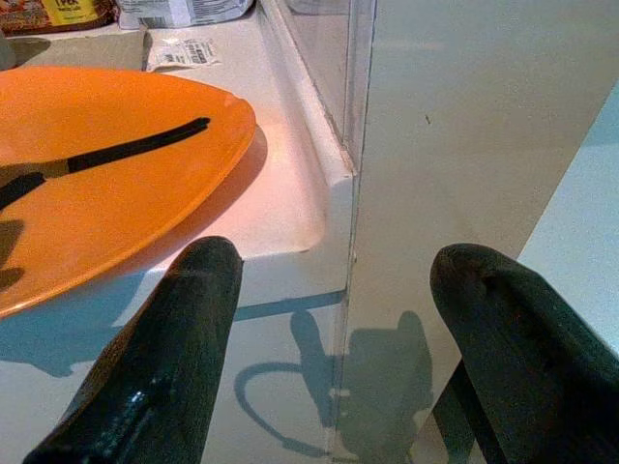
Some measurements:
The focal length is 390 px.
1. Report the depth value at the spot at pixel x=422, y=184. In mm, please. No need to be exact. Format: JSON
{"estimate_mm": 153}
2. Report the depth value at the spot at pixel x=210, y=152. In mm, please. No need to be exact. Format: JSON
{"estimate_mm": 195}
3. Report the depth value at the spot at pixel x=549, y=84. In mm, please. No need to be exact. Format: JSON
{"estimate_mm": 130}
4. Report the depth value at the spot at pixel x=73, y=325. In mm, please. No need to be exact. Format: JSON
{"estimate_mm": 165}
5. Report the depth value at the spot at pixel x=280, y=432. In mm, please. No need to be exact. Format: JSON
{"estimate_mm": 342}
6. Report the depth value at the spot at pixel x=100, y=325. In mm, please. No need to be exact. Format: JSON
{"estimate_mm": 168}
